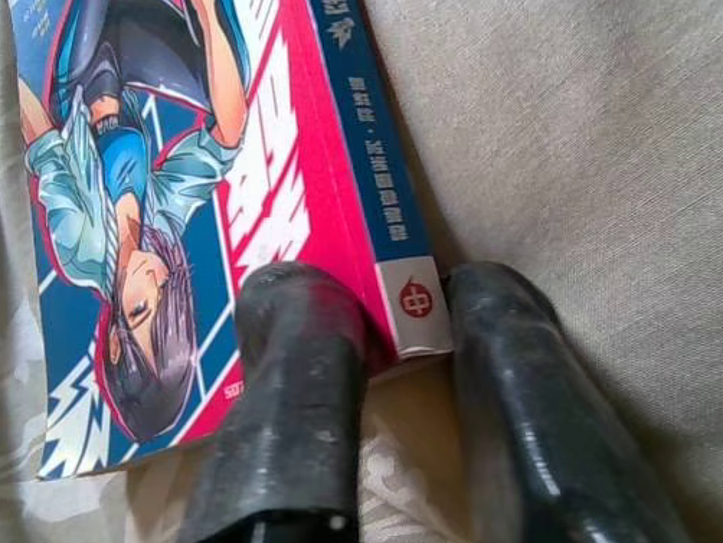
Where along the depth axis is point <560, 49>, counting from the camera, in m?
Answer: approximately 0.080 meters
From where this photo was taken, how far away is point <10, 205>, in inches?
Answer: approximately 11.0 inches
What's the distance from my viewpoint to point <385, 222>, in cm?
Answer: approximately 9.4 centimeters
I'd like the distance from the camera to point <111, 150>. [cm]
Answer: approximately 17.8 centimeters
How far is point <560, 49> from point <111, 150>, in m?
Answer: approximately 0.142 meters
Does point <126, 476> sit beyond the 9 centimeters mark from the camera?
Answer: yes
